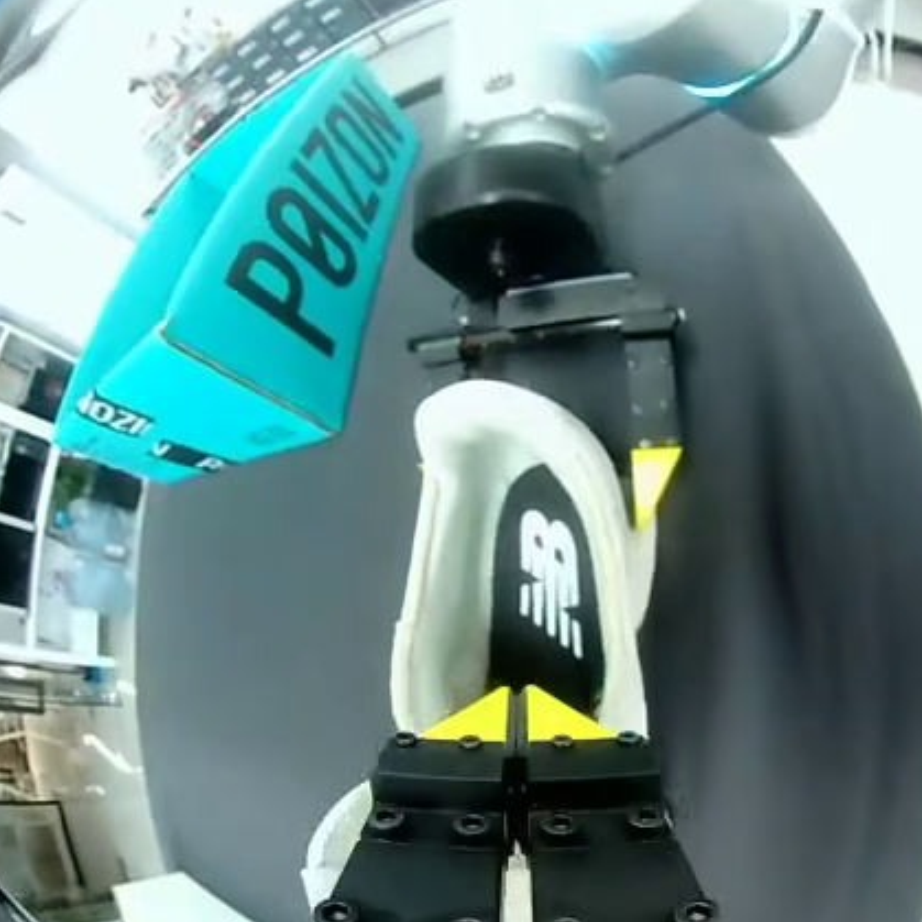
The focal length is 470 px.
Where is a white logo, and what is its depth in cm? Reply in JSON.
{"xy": [546, 540], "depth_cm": 19.7}
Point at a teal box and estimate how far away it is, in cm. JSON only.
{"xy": [218, 364], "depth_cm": 20.9}
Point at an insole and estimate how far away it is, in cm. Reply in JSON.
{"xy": [546, 639], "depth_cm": 18.7}
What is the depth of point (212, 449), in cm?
31.6
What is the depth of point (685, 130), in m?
0.280
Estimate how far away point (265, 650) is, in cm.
29.5
